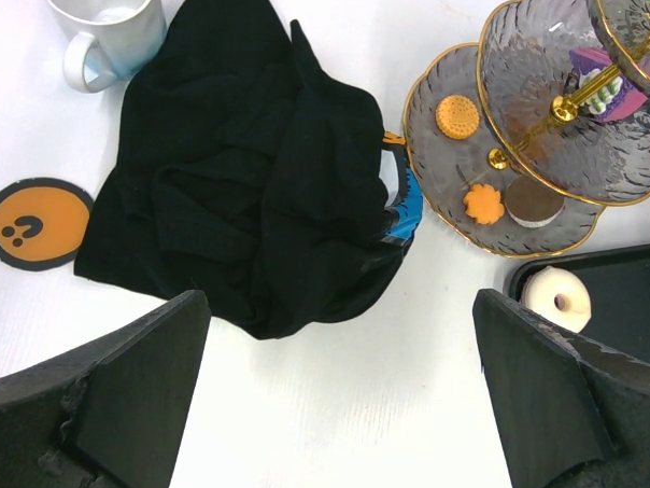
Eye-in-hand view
Prompt: Tell me the distance from the viewpoint to the black cloth seen at x=250, y=165. Measure in centimetres. Roughly is fine. Return JSON.
Response: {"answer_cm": 39}

Prompt: Find the depth of the spot at x=499, y=332. Measure in centimetres. Roughly is fine. Return JSON.
Response: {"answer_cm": 12}

Prompt: depth from camera for the spot at x=391, y=59
Measure in centimetres. Roughly is fine. Return JSON.
Response: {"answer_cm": 50}

Prompt: Could you estimate how far the spot at x=399, y=344 is from the camera in centimetres? Roughly is fine. Return JSON.
Response: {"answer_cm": 44}

